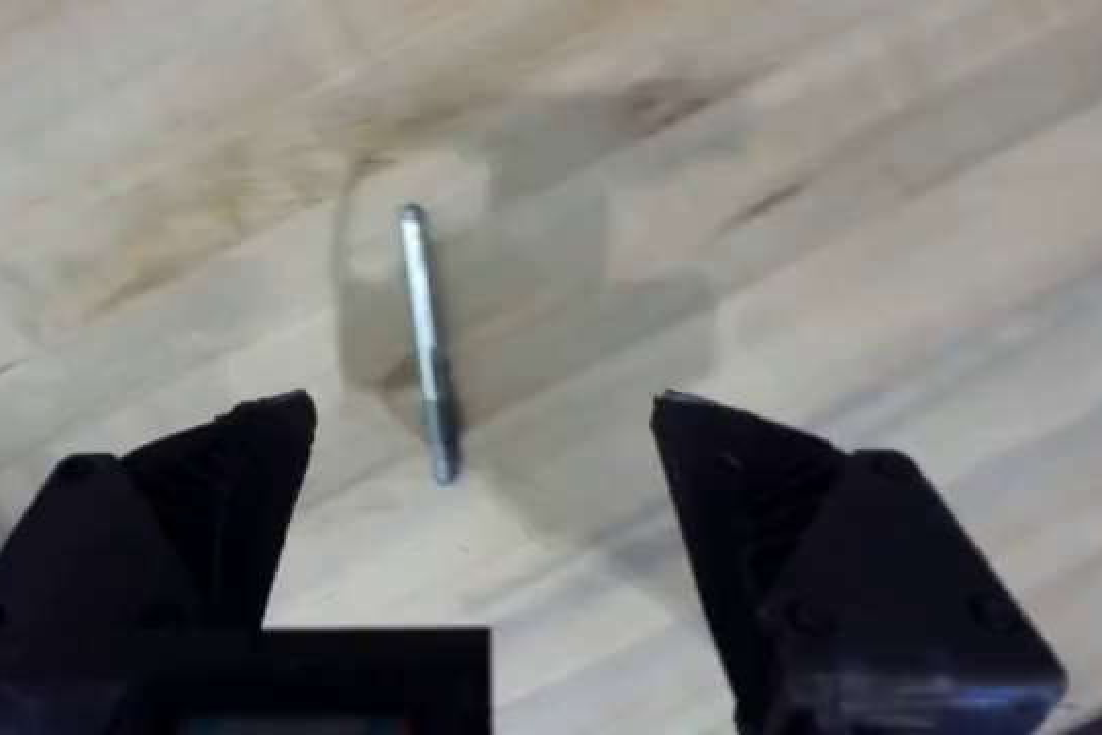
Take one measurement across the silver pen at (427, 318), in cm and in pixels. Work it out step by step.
Physical size ≈ 14.2 cm
Endpoints: (414, 204), (447, 482)
Apparent size = √((447 - 414)² + (482 - 204)²) = 280 px
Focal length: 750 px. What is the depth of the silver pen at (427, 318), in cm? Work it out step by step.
Distance from the camera = focal length × physical size / apparent size = 750 × 14.2 / 280 = 38.0 cm
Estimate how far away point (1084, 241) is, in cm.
39.6
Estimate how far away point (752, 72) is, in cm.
37.6
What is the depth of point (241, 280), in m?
0.375
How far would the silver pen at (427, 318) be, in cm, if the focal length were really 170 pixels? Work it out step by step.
Distance from the camera = focal length × physical size / apparent size = 170 × 14.2 / 280 = 8.6 cm
